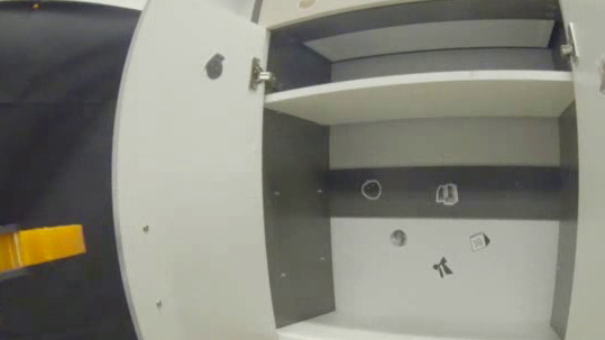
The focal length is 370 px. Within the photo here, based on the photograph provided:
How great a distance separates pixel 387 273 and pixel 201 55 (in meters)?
0.655

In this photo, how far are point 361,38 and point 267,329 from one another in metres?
0.652

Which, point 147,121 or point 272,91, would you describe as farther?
point 272,91

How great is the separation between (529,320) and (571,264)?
11.26 inches

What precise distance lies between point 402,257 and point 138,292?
1.947 ft

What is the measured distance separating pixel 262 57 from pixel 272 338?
555 millimetres

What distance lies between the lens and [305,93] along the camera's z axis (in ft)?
1.824

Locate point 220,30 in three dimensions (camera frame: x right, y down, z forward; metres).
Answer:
(-0.139, -0.245, 0.514)

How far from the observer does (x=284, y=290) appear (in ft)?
2.143

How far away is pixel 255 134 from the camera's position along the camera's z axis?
1.935 feet

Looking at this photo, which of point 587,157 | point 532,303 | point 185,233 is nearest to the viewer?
point 587,157

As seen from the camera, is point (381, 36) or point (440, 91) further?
point (381, 36)

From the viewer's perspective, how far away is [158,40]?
417 millimetres

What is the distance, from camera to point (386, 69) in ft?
2.670

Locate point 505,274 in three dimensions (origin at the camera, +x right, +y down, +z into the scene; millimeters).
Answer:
(434, 248, 654)

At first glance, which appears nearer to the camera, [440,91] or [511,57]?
[440,91]

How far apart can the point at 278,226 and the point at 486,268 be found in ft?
1.505

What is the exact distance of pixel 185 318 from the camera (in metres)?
0.432

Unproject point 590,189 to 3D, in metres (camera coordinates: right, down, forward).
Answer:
(0.323, 0.009, 0.315)

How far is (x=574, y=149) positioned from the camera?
45.4cm

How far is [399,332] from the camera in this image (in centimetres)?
59.3

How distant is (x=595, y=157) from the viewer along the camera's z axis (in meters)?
0.295

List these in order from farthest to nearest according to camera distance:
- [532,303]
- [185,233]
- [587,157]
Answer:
1. [532,303]
2. [185,233]
3. [587,157]
